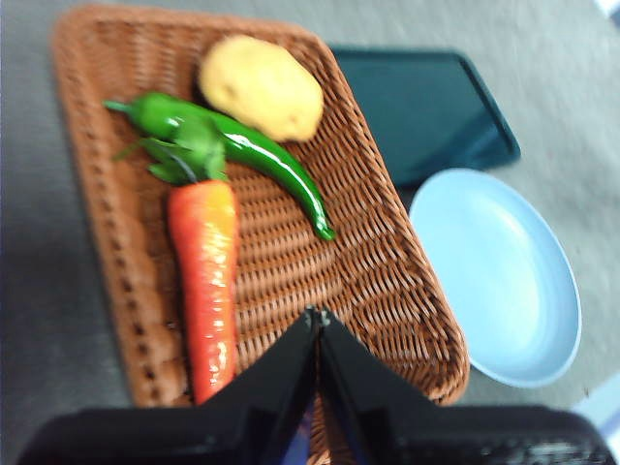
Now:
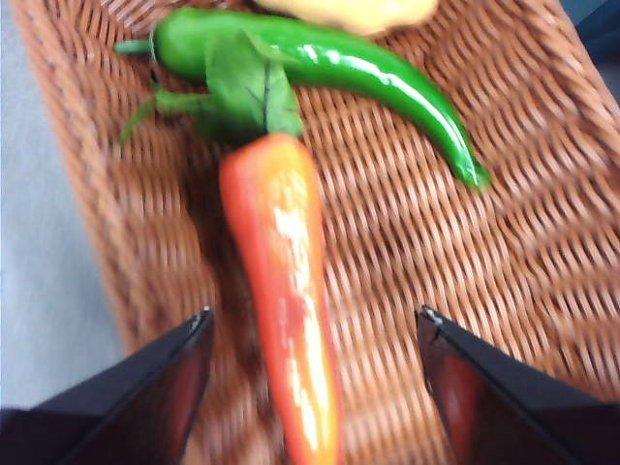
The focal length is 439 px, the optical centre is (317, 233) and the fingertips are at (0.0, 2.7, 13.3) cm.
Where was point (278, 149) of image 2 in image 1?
[215, 189]
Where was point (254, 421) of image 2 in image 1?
[170, 365]
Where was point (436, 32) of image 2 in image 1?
[310, 149]
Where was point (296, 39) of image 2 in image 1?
[233, 130]
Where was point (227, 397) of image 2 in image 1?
[156, 345]
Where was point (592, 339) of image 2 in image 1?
[385, 336]
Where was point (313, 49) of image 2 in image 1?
[241, 139]
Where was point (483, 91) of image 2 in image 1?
[334, 186]
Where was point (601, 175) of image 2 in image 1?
[393, 238]
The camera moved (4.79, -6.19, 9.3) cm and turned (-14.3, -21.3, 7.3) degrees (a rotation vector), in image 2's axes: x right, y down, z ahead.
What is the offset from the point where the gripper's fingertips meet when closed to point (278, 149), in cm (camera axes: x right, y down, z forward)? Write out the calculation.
Match in image 1: (215, 189)
Lens distortion: small
With the camera's turn undone = (215, 189) rotated by (14.3, 21.3, -7.3) degrees = (368, 78)
Parallax in x = 368 − 278 = 90 px
Pixels from centre = 368 − 317 = 51 px
Depth = (focal length × move right − pixels from centre × move ahead) / parallax = (439 × 4.79 − 51 × 9.3) / 90 = (2102.81 − 474.3) / 90 = 1628.51 / 90 = 18.1 cm
Right of the camera = (x − centre x) × depth / focal length = (278 − 317) × 18.1 / 439 = -1.6 cm
Down from the camera = (y − centre y) × depth / focal length = (149 − 233) × 18.1 / 439 = -3.5 cm
Offset = (right, down, depth) − fingertips = (-1.6, -3.5, 18.1) − (0.0, 2.7, 13.3) = (-1.6, -6.2, 4.8) cm
Is that point where the fingertips would close? no
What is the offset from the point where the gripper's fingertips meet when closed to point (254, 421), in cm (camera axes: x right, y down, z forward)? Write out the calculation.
Match in image 1: (170, 365)
Lens distortion: small
With the camera's turn undone = (170, 365) rotated by (14.3, 21.3, -7.3) degrees = (351, 254)
Parallax in y = 254 − 421 = -167 px
Pixels from centre = 254 − 233 = 21 px
Depth = (focal length × move down − pixels from centre × move ahead) / parallax = (439 × (-6.19) − 21 × 9.3) / (-167) = (-2717.41 − 195.3) / (-167) = -2912.71 / (-167) = 17.4 cm
Right of the camera = (x − centre x) × depth / focal length = (254 − 317) × 17.4 / 439 = -2.5 cm
Down from the camera = (y − centre y) × depth / focal length = (421 − 233) × 17.4 / 439 = 7.5 cm
Offset = (right, down, depth) − fingertips = (-2.5, 7.5, 17.4) − (0.0, 2.7, 13.3) = (-2.5, 4.8, 4.1) cm
Is that point where the fingertips would close? no
